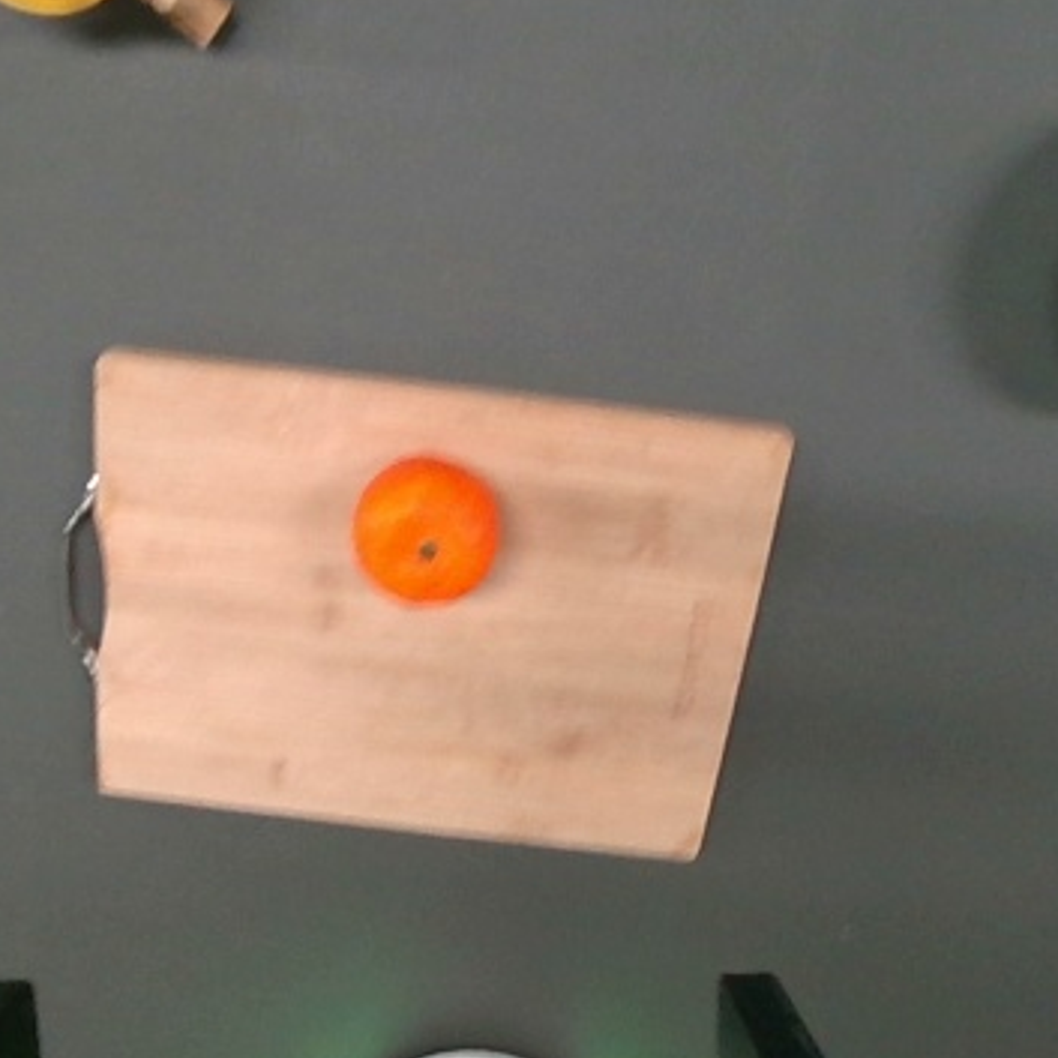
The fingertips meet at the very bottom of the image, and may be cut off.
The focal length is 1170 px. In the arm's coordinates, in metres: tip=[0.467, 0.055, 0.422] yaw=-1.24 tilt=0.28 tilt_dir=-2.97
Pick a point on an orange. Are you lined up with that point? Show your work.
Orange: at (430, 511)
Where the gripper would land: (468, 430)
Error right in the picture ≈ -0.017 m
Error up in the picture ≈ -0.024 m
Picture right, in the arm's axes = (cos(yaw), sin(yaw)) = (cos(-1.24), sin(-1.24)) = (0.325, -0.946)
Picture up, in the arm's axes = (-sin(yaw), cos(yaw)) = (0.946, 0.325)
Move = error right * picture right + error up * picture up = -0.017 * (0.325, -0.946) + (-0.024) * (0.946, 0.325) = (-0.028, 0.008) m
New position = tip + move = (0.467, 0.055) + (-0.028, 0.008) = (0.439, 0.063) m
Length of the move = sqrt((-0.028)^2 + 0.008^2) = 0.029 m
Lined up (within 0.02 m)? 0.029 >= 0.02, so no
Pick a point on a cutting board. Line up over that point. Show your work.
Cutting board: at (549, 705)
Where the gripper would land: (468, 430)
Error right in the picture ≈ 0.039 m
Error up in the picture ≈ -0.146 m
Picture right, in the arm's axes = (cos(yaw), sin(yaw)) = (cos(-1.24), sin(-1.24)) = (0.325, -0.946)
Picture up, in the arm's axes = (-sin(yaw), cos(yaw)) = (0.946, 0.325)
Move = error right * picture right + error up * picture up = 0.039 * (0.325, -0.946) + (-0.146) * (0.946, 0.325) = (-0.125, -0.084) m
New position = tip + move = (0.467, 0.055) + (-0.125, -0.084) = (0.342, -0.029) m
Length of the move = sqrt((-0.125)^2 + (-0.084)^2) = 0.151 m
Lined up to begin with (within 0.02 m)? 0.151 >= 0.02, so no
